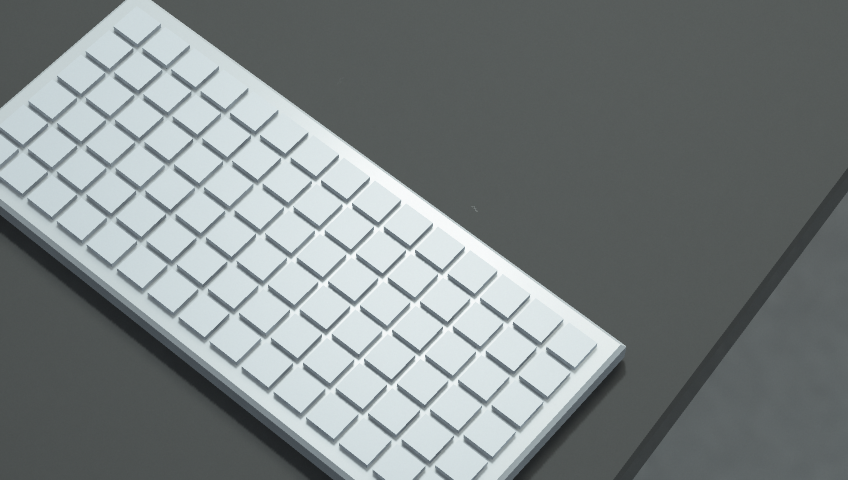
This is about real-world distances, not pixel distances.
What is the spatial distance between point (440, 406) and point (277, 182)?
0.14 meters

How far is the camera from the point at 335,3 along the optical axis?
1100mm

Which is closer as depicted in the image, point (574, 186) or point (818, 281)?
point (574, 186)

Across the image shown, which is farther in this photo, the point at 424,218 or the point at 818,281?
the point at 818,281

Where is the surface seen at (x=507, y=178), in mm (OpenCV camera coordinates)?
(39, -29, 1049)

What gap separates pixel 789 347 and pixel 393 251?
0.85 metres

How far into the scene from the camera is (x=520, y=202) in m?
1.04

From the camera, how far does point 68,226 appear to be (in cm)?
101.2

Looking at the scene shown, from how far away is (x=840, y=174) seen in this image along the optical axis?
1054 millimetres

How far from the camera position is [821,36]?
109.5 cm

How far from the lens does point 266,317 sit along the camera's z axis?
3.246 feet

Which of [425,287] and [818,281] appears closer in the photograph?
[425,287]

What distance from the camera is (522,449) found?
37.86 inches

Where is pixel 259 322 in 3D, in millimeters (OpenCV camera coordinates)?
(-73, 37, 988)

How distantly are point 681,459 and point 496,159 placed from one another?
2.419 ft

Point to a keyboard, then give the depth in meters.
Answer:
(288, 261), 1.008 meters

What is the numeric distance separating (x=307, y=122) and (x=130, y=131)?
0.08m

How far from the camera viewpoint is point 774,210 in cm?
104.3
